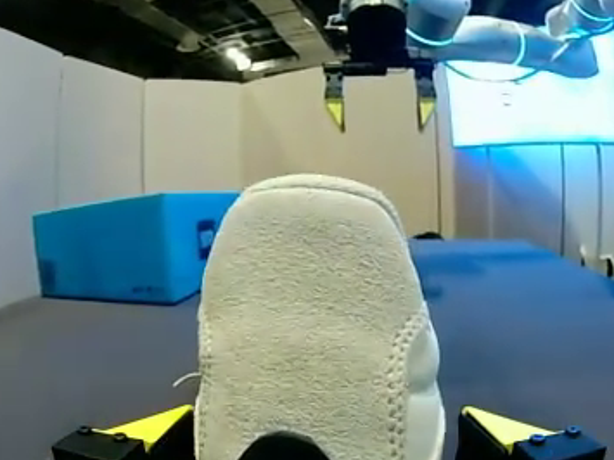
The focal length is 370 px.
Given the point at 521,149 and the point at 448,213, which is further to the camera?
the point at 448,213

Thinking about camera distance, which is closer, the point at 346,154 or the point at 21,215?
the point at 21,215

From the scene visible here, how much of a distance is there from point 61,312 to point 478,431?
1.690 ft

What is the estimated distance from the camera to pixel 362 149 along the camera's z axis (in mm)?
2430

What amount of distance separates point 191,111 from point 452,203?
2002 millimetres

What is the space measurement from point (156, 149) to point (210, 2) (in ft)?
10.687

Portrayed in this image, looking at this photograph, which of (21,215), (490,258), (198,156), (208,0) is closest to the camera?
(490,258)

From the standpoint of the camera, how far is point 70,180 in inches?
71.86

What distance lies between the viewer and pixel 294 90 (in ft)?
8.630

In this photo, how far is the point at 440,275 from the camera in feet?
1.759

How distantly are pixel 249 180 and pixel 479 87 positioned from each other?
180.5 centimetres

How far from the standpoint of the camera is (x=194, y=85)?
263.5 cm

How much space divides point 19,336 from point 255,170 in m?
2.573

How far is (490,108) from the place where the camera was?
5.840 ft

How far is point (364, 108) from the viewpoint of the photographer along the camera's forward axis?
2407 mm

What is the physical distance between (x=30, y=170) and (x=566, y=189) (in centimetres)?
300.8

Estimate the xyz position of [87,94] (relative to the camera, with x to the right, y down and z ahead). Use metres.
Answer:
(-1.389, -0.898, 1.909)

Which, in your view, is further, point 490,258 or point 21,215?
point 21,215

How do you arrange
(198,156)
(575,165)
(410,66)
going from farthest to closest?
(198,156) > (575,165) > (410,66)

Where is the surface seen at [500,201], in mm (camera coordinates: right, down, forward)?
(1138, -196, 1954)

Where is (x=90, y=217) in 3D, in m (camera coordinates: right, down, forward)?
(-0.304, -0.027, 0.452)

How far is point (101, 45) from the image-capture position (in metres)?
3.800

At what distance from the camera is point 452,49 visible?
55.5 cm
